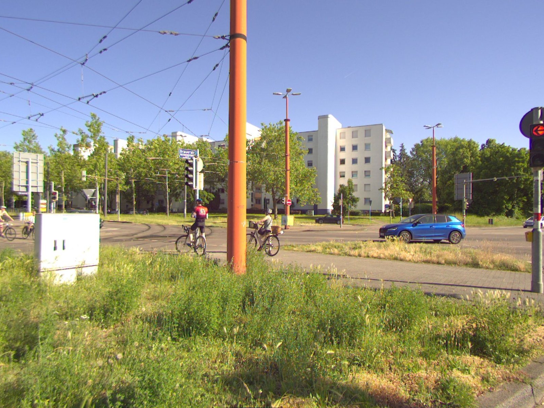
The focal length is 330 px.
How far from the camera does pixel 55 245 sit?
254 inches

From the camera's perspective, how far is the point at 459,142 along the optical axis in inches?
3082

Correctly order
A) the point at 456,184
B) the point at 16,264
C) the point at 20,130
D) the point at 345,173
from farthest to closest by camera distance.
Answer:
the point at 345,173 > the point at 20,130 > the point at 456,184 > the point at 16,264

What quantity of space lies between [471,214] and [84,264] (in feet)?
210

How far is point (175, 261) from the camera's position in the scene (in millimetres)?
7635

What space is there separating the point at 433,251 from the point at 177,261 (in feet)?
26.8

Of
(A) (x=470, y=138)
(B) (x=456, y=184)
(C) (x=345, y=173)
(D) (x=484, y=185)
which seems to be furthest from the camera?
(A) (x=470, y=138)

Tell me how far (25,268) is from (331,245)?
33.3 feet

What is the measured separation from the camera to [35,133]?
54.6m

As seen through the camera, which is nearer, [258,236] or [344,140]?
[258,236]

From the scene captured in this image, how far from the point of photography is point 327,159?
71.2 metres

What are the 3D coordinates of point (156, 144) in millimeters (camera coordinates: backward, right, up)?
(-62737, -21928, 10938)

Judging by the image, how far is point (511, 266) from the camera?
9.51 m

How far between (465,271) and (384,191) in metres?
53.8

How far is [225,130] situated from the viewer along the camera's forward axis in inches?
306

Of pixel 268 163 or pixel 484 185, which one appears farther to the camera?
pixel 484 185

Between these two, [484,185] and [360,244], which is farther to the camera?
[484,185]

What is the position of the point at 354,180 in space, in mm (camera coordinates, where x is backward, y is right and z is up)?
(-72794, 17613, 4867)

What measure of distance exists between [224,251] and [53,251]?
11.4 ft

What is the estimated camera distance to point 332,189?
73.9 m

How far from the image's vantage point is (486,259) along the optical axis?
33.3ft

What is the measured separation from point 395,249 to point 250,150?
4674 cm

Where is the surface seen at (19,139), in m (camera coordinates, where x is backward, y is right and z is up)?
(-52.86, -41.33, 10.15)
